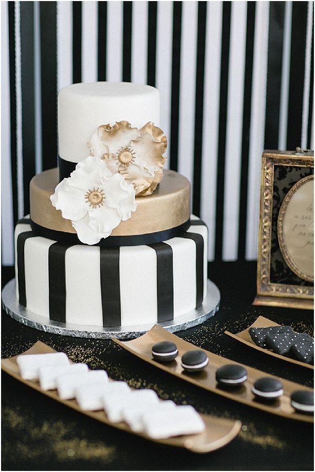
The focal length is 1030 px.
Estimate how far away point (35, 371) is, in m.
1.24
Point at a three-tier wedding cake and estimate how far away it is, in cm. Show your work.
Position in the image: (111, 218)
Edges: (105, 82), (113, 326)
Apparent size = √((113 − 105)² + (326 − 82)²) = 244 px
Real size ≈ 32.8 cm
Depth = focal length × real size ÷ apparent size = 1030 × 32.8 ÷ 244 = 138.5 cm
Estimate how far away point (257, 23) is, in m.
1.72
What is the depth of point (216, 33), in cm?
172.1
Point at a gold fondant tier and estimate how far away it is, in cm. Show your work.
Position in the image: (140, 220)
Edges: (31, 204), (189, 207)
Apparent size = √((189 − 31)² + (207 − 204)²) = 158 px
Real size ≈ 21.5 cm
Depth = focal length × real size ÷ apparent size = 1030 × 21.5 ÷ 158 = 140.2 cm
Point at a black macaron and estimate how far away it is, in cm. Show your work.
Position in the image: (231, 375)
Edges: (215, 376), (247, 375)
Apparent size = √((247 − 215)² + (376 − 375)²) = 32 px
Real size ≈ 3.8 cm
Depth = focal length × real size ÷ apparent size = 1030 × 3.8 ÷ 32 = 122.3 cm
